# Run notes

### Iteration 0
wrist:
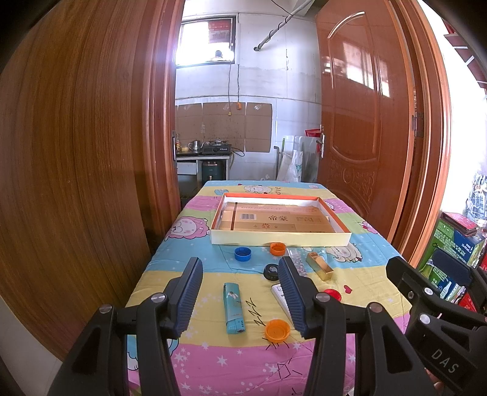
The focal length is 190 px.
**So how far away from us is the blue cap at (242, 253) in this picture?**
approximately 0.34 m


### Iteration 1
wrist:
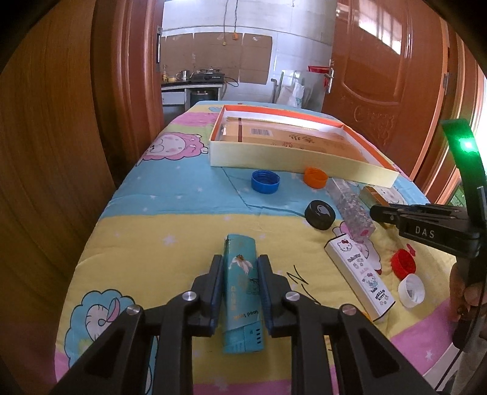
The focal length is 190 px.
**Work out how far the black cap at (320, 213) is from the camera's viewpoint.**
approximately 0.16 m

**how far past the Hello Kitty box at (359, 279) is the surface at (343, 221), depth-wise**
approximately 0.06 m

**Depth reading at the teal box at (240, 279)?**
approximately 0.11 m


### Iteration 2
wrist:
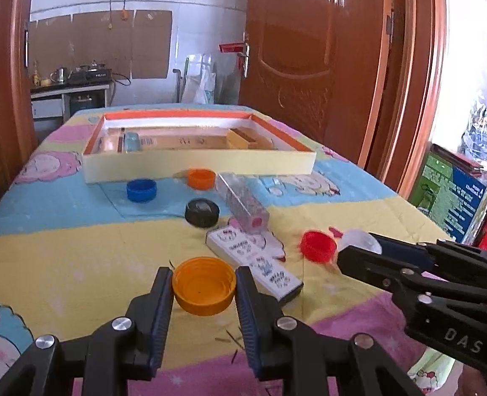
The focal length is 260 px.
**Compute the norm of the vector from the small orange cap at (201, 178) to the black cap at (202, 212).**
approximately 0.08 m

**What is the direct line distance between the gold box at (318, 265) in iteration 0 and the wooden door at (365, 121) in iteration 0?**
approximately 0.84 m

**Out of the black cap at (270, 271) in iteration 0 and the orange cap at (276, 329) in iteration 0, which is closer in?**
the orange cap

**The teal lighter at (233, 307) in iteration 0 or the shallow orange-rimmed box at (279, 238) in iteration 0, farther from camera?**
the shallow orange-rimmed box

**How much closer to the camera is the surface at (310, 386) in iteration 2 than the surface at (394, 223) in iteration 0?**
0.54 m

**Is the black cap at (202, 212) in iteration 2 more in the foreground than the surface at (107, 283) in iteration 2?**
no

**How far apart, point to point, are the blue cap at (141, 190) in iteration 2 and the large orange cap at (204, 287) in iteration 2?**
approximately 0.17 m

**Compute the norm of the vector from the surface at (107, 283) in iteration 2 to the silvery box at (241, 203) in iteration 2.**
approximately 0.13 m

